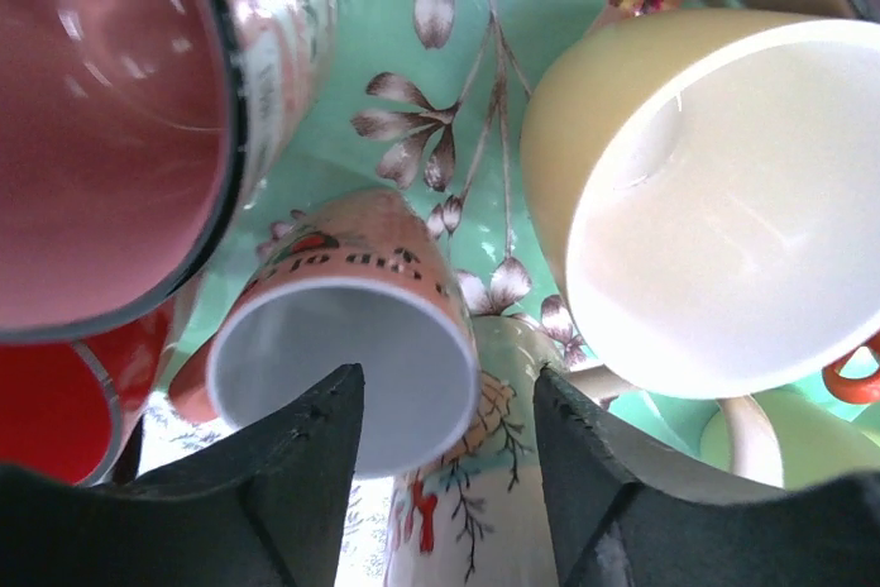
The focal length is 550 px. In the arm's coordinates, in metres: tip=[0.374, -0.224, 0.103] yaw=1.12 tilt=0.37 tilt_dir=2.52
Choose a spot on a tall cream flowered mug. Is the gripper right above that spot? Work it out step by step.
Tall cream flowered mug: pixel (473, 507)
Going straight down, the gripper lands at: (446, 377)
Gap right in the picture ≈ 0.006 m
Gap up in the picture ≈ -0.019 m
Picture right, in the arm's axes = (cos(yaw), sin(yaw)) = (cos(1.12), sin(1.12)) = (0.436, 0.900)
Picture up, in the arm's axes = (-sin(yaw), cos(yaw)) = (-0.900, 0.436)
Move = gap right · picture right + gap up · picture up = 0.006 · (0.436, 0.900) + (-0.019) · (-0.900, 0.436) = (0.020, -0.003) m
New position = tip + move = (0.374, -0.224) + (0.020, -0.003) = (0.394, -0.227) m
Distance to move = √(0.020² + (-0.003)²) = 0.02022 m
Lined up (within 0.02 m)? 0.02022 ≥ 0.02, so no
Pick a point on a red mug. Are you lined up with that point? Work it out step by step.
Red mug: pixel (4, 405)
Going straight down, the gripper lands at: (446, 377)
Gap right in the picture ≈ -0.137 m
Gap up in the picture ≈ -0.018 m
Picture right, in the arm's axes = (cos(yaw), sin(yaw)) = (cos(1.12), sin(1.12)) = (0.436, 0.900)
Picture up, in the arm's axes = (-sin(yaw), cos(yaw)) = (-0.900, 0.436)
Move = gap right · picture right + gap up · picture up = -0.137 · (0.436, 0.900) + (-0.018) · (-0.900, 0.436) = (-0.044, -0.131) m
New position = tip + move = (0.374, -0.224) + (-0.044, -0.131) = (0.330, -0.355) m
Distance to move = √((-0.044)² + (-0.131)²) = 0.138 m
Lined up (within 0.02 m)? 0.138 ≥ 0.02, so no
